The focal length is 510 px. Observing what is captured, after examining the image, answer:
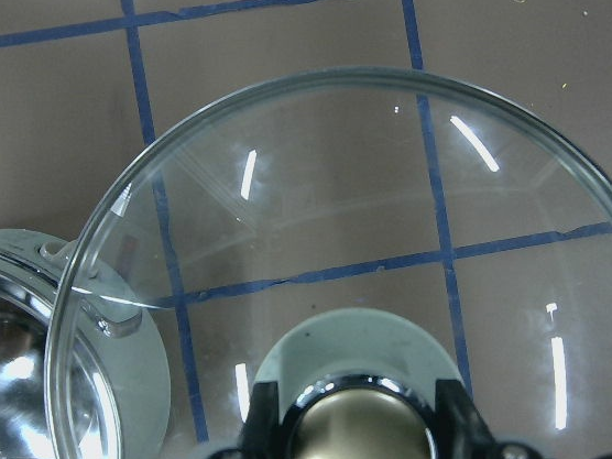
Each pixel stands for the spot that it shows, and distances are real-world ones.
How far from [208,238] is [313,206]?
91 millimetres

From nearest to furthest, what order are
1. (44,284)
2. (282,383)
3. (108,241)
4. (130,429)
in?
(282,383) < (108,241) < (44,284) < (130,429)

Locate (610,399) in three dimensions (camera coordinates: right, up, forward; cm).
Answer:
(24.1, -13.4, 39.5)

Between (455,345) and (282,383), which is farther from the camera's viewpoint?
(455,345)

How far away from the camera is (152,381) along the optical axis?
1.232 ft

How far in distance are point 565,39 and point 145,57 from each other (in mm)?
363

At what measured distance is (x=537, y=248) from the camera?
0.44m

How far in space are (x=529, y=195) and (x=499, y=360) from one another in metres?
0.15

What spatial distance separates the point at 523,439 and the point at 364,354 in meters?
0.37

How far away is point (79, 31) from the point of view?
0.42 metres

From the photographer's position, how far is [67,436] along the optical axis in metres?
0.21

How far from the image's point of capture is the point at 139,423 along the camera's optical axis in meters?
0.35

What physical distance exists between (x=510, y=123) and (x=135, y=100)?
328mm

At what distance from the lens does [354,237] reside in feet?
1.44

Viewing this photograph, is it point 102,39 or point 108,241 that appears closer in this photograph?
point 108,241

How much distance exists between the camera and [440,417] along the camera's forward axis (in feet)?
0.47

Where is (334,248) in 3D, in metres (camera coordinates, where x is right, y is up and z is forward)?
(0.024, -0.016, 0.439)

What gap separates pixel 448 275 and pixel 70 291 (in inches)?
12.69

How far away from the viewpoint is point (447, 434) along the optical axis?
13.9 cm

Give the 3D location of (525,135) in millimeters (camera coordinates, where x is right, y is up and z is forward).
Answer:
(87, 37, 198)

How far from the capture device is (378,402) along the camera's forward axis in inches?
5.37

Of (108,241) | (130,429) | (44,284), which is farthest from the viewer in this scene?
(130,429)
